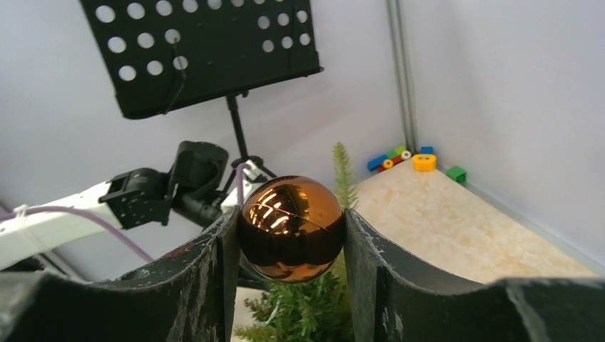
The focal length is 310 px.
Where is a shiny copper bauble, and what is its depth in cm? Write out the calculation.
Pixel: (290, 224)
Edges: (259, 272), (323, 186)
Span in pixels = sqrt((323 - 259)^2 + (272 - 186)^2) = 107 px
Actual span ≈ 4.4 cm
Distance = focal length * actual span / span in pixels = 310 * 4.4 / 107 = 12.7 cm
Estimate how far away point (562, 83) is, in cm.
48.8
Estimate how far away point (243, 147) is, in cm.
68.8
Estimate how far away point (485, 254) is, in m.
0.622
